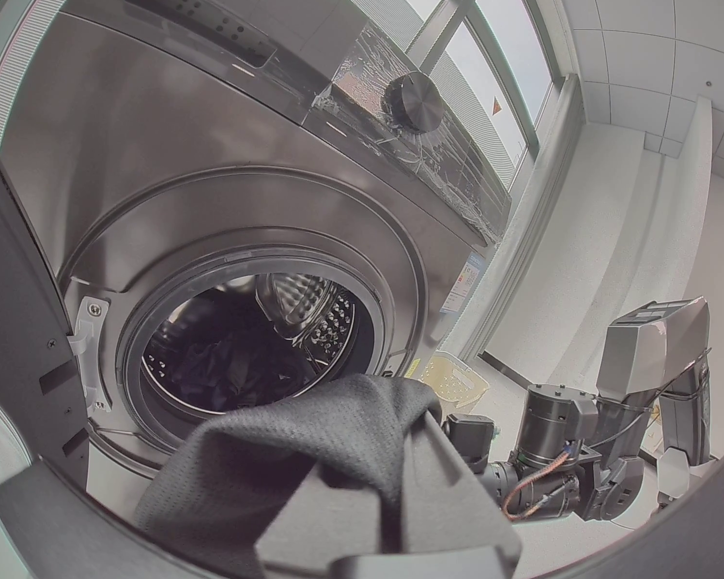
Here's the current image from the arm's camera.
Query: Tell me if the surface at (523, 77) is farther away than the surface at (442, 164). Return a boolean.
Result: true
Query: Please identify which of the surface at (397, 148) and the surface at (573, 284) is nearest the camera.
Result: the surface at (397, 148)
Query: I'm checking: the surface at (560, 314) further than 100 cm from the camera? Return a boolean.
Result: true
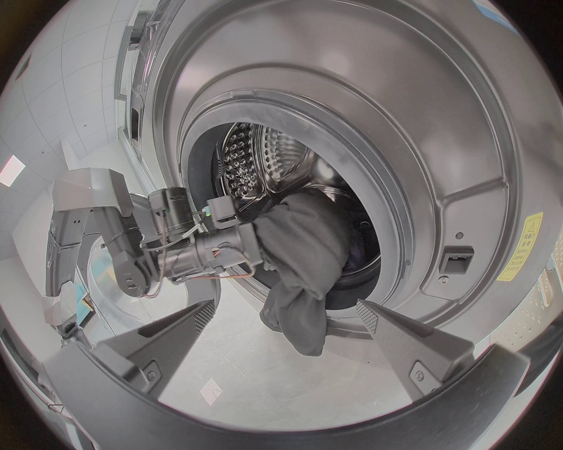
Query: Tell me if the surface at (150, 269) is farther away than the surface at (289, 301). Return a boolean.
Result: false
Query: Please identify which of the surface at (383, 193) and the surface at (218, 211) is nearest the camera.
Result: the surface at (383, 193)
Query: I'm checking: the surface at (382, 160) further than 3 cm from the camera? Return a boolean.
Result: true
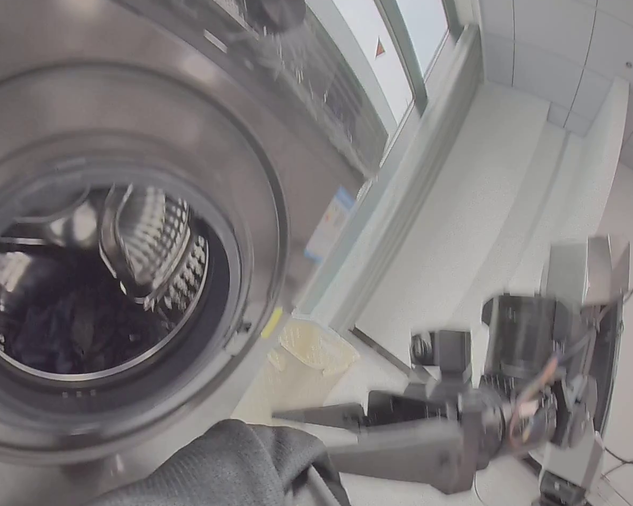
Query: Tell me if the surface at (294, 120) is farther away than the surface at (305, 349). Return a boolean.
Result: false
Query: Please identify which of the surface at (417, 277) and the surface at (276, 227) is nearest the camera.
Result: the surface at (276, 227)
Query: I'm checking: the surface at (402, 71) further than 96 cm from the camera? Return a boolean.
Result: true
